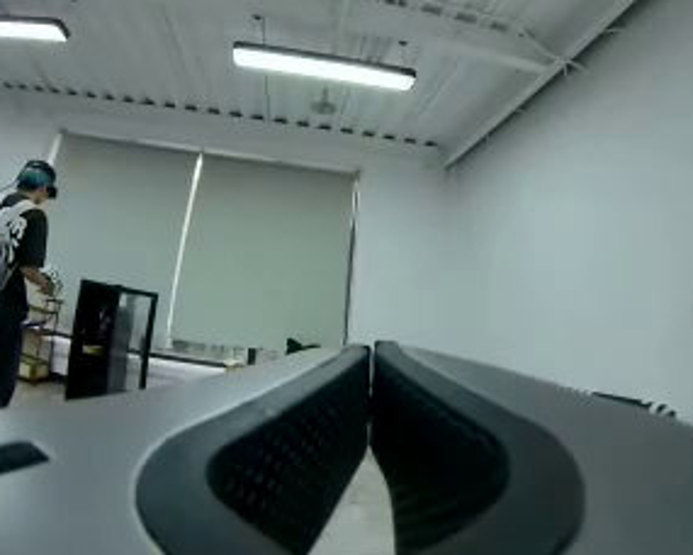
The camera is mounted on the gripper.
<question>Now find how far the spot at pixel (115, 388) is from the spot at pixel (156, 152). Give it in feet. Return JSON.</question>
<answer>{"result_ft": 7.7}</answer>
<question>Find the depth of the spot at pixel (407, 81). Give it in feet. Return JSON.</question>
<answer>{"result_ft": 6.7}</answer>
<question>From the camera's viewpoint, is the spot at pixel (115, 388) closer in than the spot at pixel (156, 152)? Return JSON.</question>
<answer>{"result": true}</answer>
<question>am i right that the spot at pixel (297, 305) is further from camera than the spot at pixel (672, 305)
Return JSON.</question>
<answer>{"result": true}</answer>
